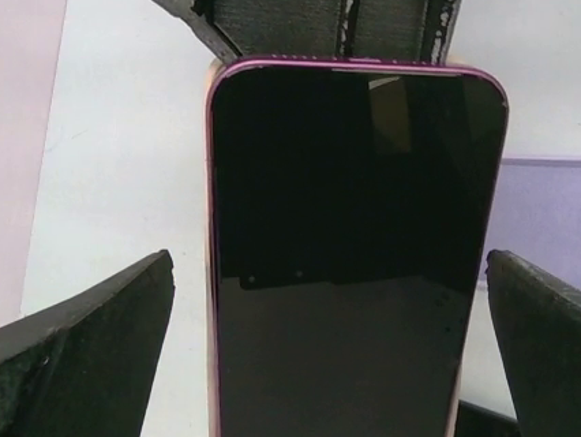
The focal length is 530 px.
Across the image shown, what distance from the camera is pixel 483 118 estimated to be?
12.0 cm

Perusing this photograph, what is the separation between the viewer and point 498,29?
1.000ft

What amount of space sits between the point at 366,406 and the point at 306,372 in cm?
2.1

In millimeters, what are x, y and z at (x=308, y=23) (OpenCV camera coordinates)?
(4, -46, 125)

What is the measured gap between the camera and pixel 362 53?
12.6cm

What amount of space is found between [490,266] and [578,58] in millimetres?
199

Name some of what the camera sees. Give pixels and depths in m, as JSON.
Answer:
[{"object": "dark screen", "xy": [353, 272], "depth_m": 0.132}]

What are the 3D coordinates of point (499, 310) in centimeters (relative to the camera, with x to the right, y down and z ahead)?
(5.3, 2.3, 13.2)

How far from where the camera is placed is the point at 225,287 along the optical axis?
0.439 feet

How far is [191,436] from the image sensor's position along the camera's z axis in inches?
16.71

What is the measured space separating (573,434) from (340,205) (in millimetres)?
66

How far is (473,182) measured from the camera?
125 mm

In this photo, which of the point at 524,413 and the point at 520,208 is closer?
the point at 524,413

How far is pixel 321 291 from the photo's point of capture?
134 millimetres

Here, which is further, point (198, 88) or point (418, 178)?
point (198, 88)

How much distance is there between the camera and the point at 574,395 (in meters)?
0.09

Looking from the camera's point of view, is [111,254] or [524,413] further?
[111,254]

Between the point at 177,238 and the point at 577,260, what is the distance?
0.30m
